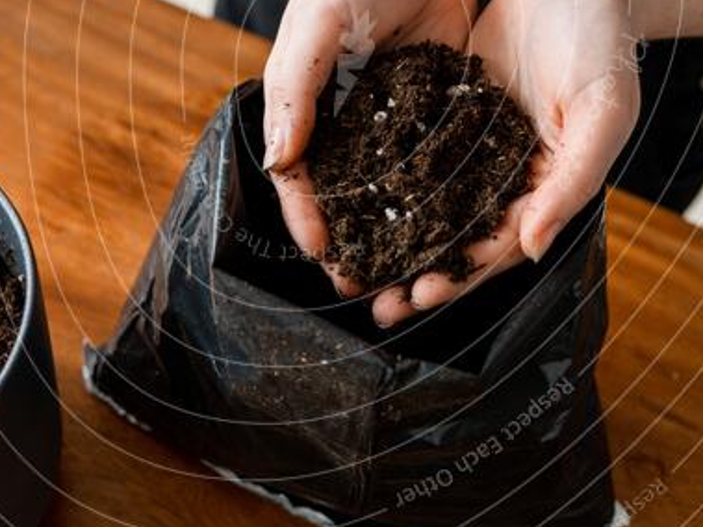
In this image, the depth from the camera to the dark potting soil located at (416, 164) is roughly 30.2 inches.
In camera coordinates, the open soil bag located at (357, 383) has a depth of 28.8 inches.
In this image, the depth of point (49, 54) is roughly 37.1 inches.
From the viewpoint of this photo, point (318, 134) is 30.6 inches away.
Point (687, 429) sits 33.1 inches from the camera.
